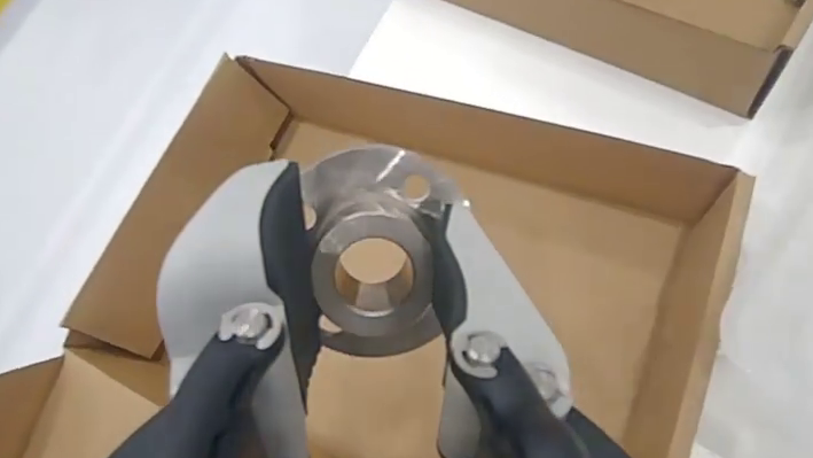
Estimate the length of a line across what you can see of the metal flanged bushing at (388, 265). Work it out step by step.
Actual size: about 5.3 cm
Edges: (376, 145), (397, 353)
Size in the image = sqrt((397 - 376)^2 + (353 - 145)^2) = 209 px
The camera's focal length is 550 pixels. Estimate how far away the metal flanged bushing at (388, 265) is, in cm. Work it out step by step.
Distance from the camera = focal length * actual size / size in the image = 550 * 5.3 / 209 = 13.9 cm
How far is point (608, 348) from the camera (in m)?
0.298
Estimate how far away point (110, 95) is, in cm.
127.0
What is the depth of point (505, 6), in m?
0.382
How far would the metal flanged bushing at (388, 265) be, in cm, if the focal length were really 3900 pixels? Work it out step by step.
Distance from the camera = focal length * actual size / size in the image = 3900 * 5.3 / 209 = 98.9 cm
